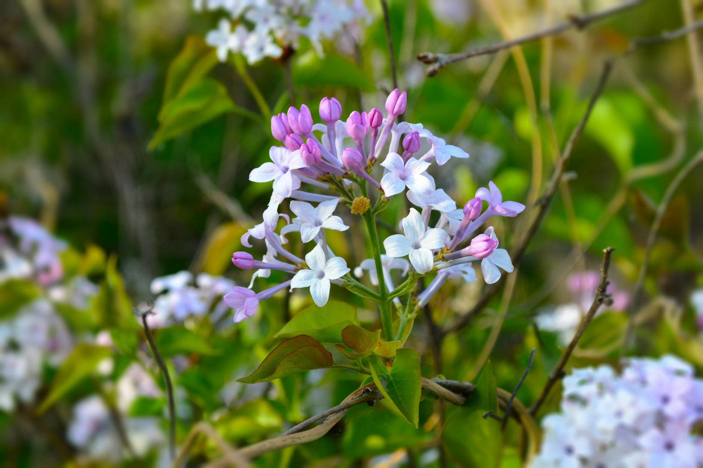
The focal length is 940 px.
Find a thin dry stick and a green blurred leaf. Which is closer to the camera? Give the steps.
Thin dry stick: pixel (540, 204), depth ≈ 36.4 cm
Green blurred leaf: pixel (291, 360), depth ≈ 26.5 cm
Depths: 26.5 < 36.4
Closer: green blurred leaf
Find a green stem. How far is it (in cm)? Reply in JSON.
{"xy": [379, 271], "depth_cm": 27.1}
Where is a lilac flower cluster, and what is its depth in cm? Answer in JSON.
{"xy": [338, 186], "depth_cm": 27.9}
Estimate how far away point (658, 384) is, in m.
0.372
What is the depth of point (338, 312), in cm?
27.9
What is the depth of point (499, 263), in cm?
27.0
